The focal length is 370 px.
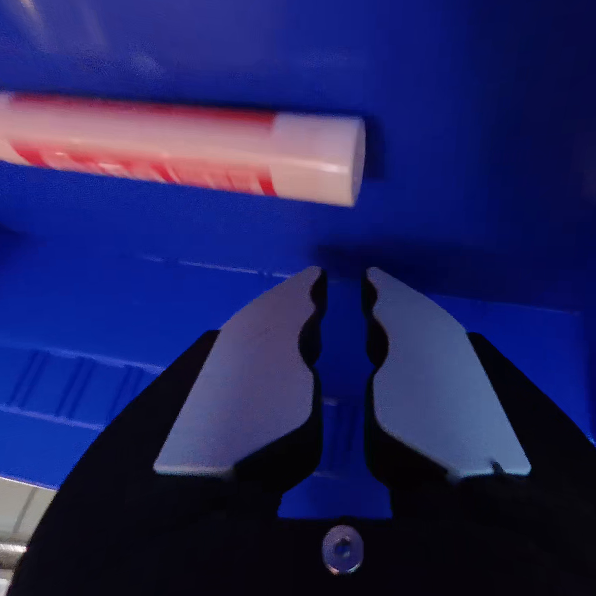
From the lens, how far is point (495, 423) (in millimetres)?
67

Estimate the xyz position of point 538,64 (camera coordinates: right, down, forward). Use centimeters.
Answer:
(4.4, -4.2, 6.1)

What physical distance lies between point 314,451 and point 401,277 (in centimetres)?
8.4

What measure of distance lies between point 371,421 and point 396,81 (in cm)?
6.9

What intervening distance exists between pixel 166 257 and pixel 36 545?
5.28 inches

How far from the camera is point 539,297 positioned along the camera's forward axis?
129 mm

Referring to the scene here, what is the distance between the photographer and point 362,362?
14.4cm

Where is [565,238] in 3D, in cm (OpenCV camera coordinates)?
(7.8, -1.7, 9.8)

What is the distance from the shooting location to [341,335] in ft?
0.492

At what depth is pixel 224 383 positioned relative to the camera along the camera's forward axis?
8.3 cm

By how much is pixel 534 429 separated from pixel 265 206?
3.83 inches

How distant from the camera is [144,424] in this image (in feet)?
0.248

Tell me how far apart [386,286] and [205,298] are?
90mm

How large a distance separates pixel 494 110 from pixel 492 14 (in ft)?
0.060

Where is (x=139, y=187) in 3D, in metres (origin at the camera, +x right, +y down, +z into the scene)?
(-0.052, -0.037, 0.133)

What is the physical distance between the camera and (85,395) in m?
0.165

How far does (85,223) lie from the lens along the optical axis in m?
0.169

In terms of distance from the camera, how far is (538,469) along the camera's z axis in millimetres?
59
